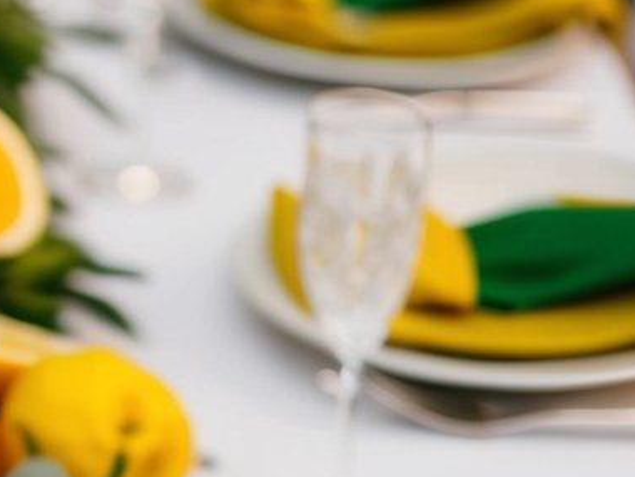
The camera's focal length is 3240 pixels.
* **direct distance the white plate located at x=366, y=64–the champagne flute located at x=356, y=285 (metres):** 0.44
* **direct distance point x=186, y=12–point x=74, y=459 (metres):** 0.61
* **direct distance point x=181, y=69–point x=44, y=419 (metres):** 0.58
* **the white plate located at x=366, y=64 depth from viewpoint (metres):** 1.66
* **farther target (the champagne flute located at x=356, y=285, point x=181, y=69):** point x=181, y=69
